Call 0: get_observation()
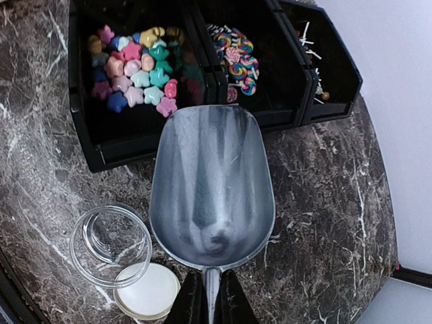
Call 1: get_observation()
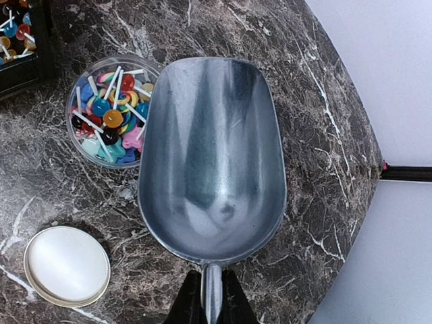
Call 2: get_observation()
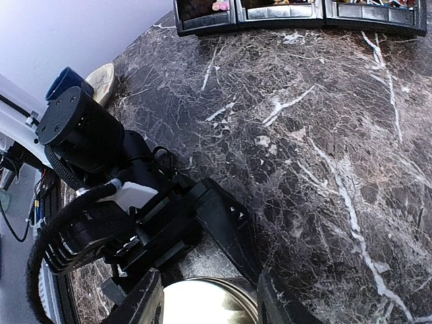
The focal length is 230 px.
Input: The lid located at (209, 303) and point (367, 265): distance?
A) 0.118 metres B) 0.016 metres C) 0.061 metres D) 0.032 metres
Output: A
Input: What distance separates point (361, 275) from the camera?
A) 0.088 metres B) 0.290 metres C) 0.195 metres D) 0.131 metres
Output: D
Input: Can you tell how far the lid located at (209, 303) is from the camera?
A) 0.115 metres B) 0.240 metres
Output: A
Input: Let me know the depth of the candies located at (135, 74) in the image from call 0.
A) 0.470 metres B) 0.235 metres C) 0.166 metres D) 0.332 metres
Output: B
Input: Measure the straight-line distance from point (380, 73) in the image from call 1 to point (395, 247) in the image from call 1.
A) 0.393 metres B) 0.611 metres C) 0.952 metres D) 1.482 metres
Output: A
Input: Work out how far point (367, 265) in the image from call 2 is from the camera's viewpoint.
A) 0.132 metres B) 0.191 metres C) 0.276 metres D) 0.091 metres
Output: A
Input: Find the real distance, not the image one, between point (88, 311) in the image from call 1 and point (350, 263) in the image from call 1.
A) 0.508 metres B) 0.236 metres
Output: A
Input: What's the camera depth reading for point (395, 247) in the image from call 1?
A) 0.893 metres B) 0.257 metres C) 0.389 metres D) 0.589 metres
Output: C
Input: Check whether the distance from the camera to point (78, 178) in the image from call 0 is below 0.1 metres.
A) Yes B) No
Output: B
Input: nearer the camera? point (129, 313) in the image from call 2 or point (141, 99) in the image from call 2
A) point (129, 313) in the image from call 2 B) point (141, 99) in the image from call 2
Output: A
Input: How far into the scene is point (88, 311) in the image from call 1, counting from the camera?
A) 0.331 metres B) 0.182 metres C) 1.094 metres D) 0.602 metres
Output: B
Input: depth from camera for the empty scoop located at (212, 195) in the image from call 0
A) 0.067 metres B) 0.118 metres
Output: B
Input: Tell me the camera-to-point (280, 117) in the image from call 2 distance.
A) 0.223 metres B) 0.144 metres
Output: A
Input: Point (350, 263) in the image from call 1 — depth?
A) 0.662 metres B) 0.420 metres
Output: B
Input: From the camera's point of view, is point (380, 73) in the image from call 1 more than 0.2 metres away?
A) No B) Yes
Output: B
